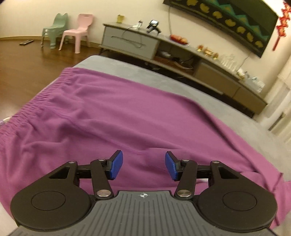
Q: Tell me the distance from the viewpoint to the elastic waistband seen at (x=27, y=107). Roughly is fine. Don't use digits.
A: two hundred seventeen millimetres
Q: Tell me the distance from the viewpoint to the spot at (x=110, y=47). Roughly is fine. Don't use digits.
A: one thousand three hundred ninety millimetres
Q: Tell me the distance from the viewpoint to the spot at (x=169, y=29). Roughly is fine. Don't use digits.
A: one thousand four hundred nine millimetres
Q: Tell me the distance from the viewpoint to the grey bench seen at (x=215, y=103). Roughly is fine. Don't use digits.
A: four hundred sixty-nine millimetres
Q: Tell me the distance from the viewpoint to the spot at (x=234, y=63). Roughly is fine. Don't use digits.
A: one thousand three hundred forty-three millimetres
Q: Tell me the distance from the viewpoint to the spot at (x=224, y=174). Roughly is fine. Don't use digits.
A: seventy-seven millimetres
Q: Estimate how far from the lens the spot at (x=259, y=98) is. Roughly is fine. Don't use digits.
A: one thousand three hundred sixteen millimetres
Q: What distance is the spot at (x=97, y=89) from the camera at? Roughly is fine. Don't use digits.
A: three hundred seventeen millimetres
